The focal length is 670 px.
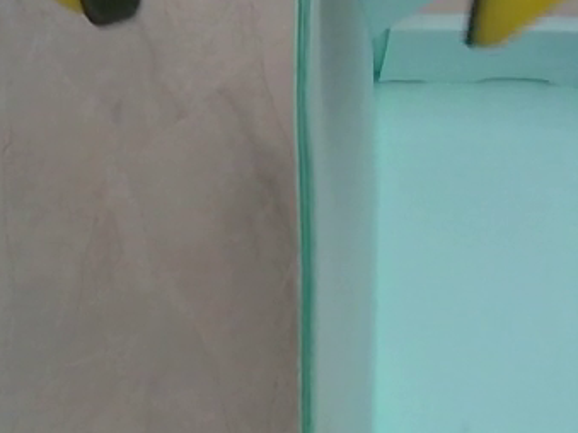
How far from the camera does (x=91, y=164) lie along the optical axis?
0.327 metres

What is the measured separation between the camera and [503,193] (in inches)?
9.49

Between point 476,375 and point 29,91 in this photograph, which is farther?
point 29,91

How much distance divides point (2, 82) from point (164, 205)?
0.121 metres

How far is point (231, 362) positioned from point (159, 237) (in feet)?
0.221

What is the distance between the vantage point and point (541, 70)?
0.238 m

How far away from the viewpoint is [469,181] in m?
0.243

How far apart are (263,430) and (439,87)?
0.492 feet

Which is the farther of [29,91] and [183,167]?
[29,91]

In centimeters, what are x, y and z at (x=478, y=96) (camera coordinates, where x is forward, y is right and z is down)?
(24.9, 7.0, -4.4)

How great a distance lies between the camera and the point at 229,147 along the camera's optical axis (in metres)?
0.311

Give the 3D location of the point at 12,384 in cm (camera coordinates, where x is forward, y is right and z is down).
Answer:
(30.1, -12.5, 7.6)

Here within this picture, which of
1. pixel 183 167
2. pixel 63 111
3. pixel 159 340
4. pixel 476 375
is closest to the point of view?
pixel 476 375

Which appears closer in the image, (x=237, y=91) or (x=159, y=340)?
(x=159, y=340)

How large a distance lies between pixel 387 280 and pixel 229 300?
0.261ft

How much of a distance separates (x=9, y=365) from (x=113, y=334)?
0.053 meters

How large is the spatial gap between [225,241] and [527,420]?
0.475 feet

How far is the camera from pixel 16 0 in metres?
0.372

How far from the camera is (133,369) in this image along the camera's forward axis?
288 millimetres

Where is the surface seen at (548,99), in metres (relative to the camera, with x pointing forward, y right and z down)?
(0.247, 0.095, -0.042)

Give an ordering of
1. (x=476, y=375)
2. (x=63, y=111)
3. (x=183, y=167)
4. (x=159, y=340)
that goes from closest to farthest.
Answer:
(x=476, y=375), (x=159, y=340), (x=183, y=167), (x=63, y=111)

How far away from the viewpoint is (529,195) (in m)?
0.240

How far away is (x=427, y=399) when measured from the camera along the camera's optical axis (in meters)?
0.228
